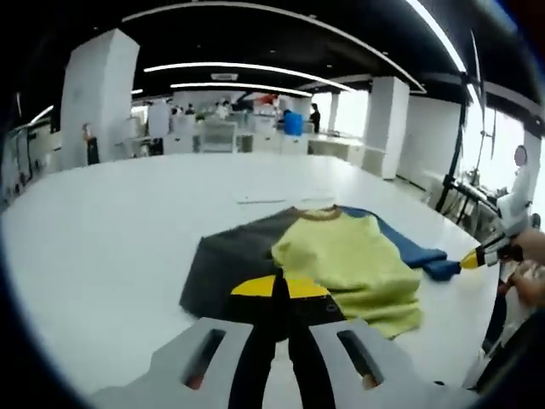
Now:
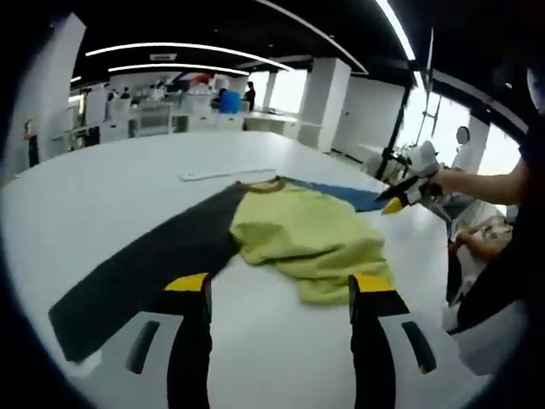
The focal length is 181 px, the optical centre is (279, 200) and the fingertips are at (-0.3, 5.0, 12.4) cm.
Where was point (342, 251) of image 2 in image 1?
[372, 291]
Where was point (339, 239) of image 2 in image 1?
[371, 278]
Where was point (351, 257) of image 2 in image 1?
[379, 298]
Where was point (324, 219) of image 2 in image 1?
[369, 257]
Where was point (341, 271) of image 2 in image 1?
[366, 311]
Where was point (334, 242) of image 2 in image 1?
[365, 280]
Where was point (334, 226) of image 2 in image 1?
[372, 264]
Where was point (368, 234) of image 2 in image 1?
[403, 275]
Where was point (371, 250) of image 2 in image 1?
[403, 293]
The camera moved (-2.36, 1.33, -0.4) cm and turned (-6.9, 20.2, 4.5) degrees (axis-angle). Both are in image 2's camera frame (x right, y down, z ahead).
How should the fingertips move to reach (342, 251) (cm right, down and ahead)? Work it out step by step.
In image 1: (372, 291)
Lens distortion: too large to triangulate
Estimated depth ≈ 21.7 cm
Right of the camera ≈ 8.1 cm
Down from the camera ≈ 6.7 cm
From the fingertips = (right, down, depth) - fingertips = (8.1, 6.7, 21.7) - (-0.3, 5.0, 12.4) = (8.4, 1.7, 9.3) cm
If I closed now, would that point be between the fingertips? no
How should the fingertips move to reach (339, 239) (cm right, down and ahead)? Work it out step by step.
In image 1: (371, 278)
Lens distortion: too large to triangulate
Estimated depth ≈ 22.1 cm
Right of the camera ≈ 7.7 cm
Down from the camera ≈ 5.1 cm
From the fingertips = (right, down, depth) - fingertips = (7.7, 5.1, 22.1) - (-0.3, 5.0, 12.4) = (8.0, 0.1, 9.7) cm
If I closed now, would that point be between the fingertips? no
